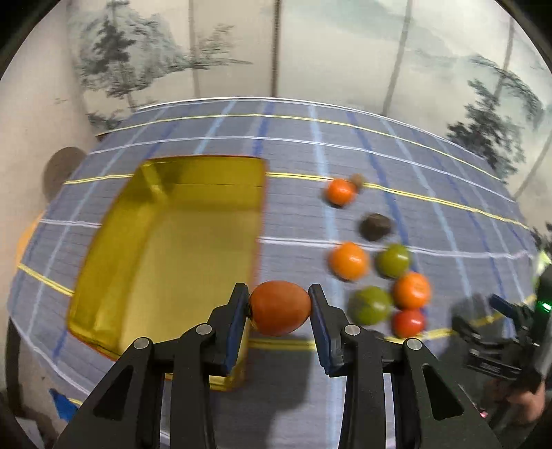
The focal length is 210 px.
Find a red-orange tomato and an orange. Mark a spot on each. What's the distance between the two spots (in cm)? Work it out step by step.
Red-orange tomato: pixel (409, 323), depth: about 15.4 cm
Orange: pixel (347, 261), depth: about 18.7 cm
Difference across the image: about 7.9 cm
Depth difference = 18.7 - 15.4 = 3.3 cm
Distance = sqrt(difference across the image^2 + depth difference^2) = sqrt(7.9^2 + 3.3^2) = 8.6 cm
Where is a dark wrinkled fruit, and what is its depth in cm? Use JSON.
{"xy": [374, 226], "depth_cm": 21.6}
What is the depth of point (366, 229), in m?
0.224
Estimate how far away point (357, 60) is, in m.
0.583
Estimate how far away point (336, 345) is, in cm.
7.0
